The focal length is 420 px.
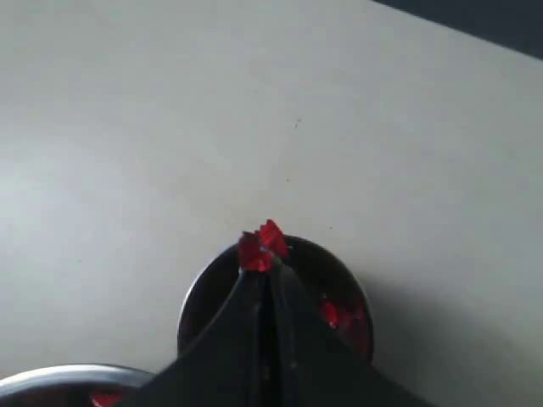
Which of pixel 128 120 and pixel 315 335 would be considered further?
pixel 128 120

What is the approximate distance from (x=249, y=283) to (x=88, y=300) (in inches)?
6.41

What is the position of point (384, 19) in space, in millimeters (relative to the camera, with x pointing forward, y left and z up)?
(267, -73, 106)

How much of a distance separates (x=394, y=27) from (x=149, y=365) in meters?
0.242

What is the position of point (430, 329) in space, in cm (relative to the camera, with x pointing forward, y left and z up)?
(20.4, -7.8, -7.0)

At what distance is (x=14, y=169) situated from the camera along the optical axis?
0.264 meters

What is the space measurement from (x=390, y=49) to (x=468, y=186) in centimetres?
9.6

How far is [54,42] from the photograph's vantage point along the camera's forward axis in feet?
0.968

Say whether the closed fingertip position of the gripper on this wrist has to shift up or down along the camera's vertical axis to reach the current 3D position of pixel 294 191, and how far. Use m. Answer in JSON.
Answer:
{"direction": "up", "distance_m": 0.029}

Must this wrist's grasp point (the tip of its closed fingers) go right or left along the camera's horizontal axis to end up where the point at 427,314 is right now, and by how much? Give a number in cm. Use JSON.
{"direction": "right", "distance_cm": 7.8}

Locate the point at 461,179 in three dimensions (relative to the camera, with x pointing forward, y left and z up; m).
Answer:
(0.227, -0.103, 0.003)

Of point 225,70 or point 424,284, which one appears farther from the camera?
point 225,70

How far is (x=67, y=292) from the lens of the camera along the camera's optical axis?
234 millimetres

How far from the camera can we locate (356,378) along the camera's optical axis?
0.066 m

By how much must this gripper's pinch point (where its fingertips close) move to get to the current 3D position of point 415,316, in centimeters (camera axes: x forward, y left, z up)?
(8.7, -7.2, -3.3)

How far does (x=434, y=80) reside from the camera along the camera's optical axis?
24.9 centimetres

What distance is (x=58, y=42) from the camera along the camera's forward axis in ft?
0.967

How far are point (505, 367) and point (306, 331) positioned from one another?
0.162 m

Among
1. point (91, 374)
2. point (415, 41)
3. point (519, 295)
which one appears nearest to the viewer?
point (91, 374)

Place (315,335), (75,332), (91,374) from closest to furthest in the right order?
(315,335) → (91,374) → (75,332)

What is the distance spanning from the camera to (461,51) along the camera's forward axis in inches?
9.96

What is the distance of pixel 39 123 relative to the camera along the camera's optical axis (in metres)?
0.274

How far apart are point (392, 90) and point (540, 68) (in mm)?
84

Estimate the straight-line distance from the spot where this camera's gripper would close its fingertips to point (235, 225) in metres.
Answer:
0.116

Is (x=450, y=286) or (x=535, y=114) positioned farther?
(x=535, y=114)

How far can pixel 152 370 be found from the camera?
0.215 meters

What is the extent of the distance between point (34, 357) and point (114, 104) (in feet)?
0.503
